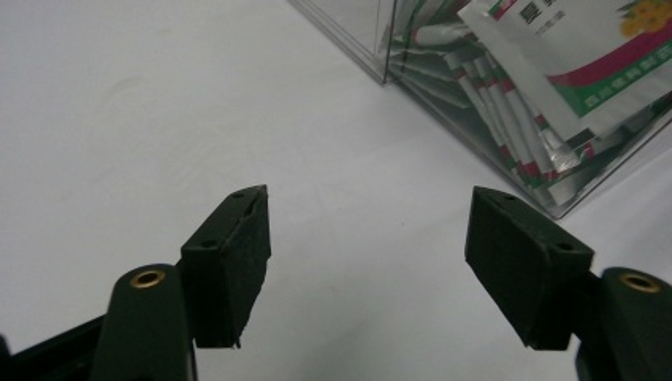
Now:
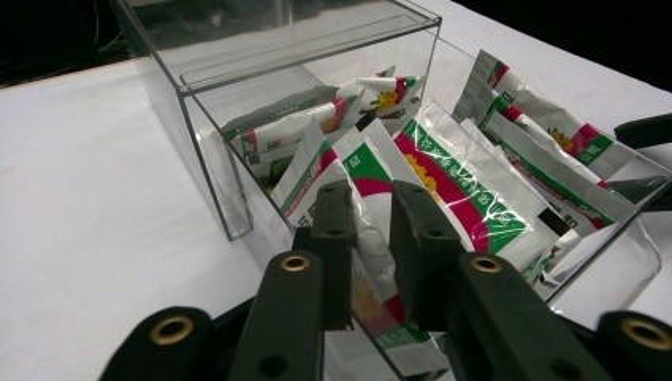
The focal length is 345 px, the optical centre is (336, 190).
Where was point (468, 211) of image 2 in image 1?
out of view
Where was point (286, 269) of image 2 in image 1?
on the gripper
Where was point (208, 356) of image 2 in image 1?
on the gripper
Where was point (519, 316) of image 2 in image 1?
on the gripper
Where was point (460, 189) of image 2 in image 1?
out of view
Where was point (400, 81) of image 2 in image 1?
out of view
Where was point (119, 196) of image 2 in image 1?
[269, 52]
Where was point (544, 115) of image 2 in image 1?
out of view
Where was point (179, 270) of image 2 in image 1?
[342, 104]
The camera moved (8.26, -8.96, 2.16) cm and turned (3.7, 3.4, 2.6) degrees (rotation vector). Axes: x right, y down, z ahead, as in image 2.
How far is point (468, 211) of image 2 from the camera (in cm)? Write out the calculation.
Same point in image 1: out of view, so can't triangulate
Estimated depth: about 13.0 cm
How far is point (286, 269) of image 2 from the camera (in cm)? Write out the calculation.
Same point in image 1: it moves with the camera, so can't triangulate
Estimated depth: about 6.8 cm
